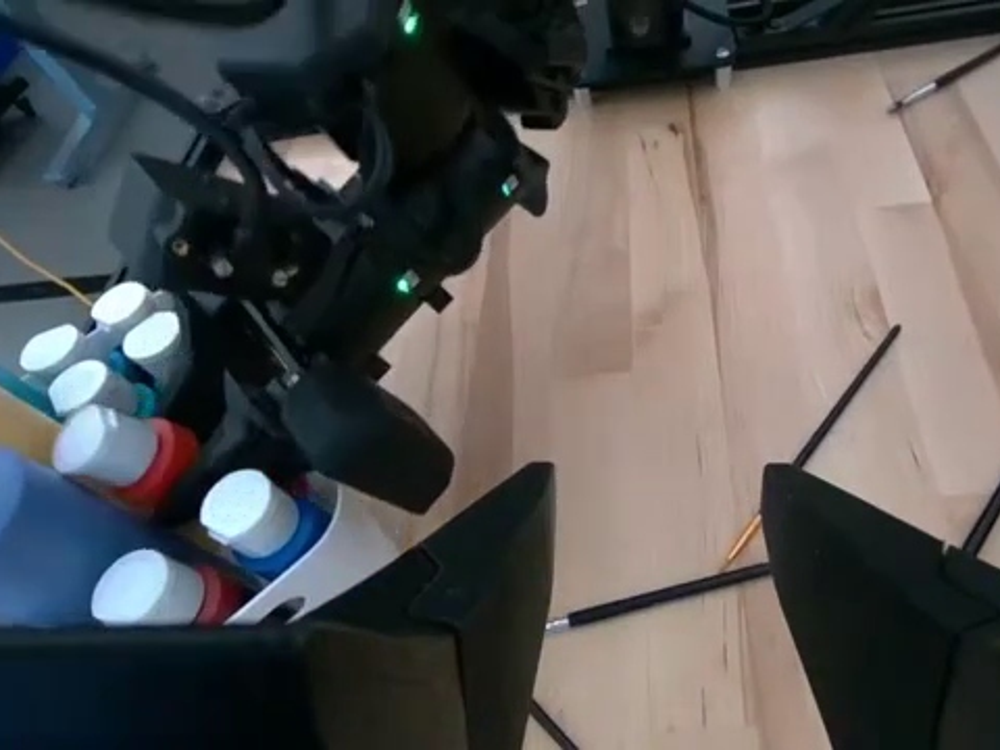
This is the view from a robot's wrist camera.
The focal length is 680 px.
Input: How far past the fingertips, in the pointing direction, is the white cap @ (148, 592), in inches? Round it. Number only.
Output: 4
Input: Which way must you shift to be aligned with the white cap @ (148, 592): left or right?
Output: left
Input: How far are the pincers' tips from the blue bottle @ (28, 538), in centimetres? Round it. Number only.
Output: 22
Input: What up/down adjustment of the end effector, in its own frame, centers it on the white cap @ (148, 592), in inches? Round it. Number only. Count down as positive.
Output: 4
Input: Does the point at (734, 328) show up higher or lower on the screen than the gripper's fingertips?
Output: higher
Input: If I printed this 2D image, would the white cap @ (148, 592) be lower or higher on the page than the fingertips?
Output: lower
